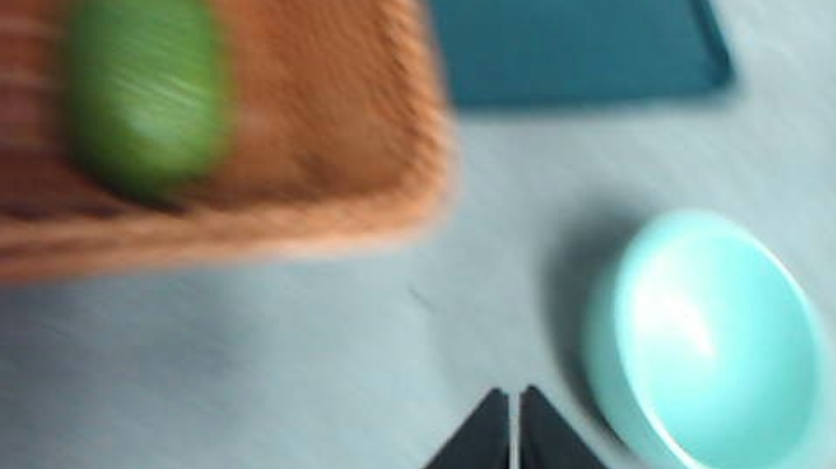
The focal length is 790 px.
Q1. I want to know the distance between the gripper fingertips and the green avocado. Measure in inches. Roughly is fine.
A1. 7 inches

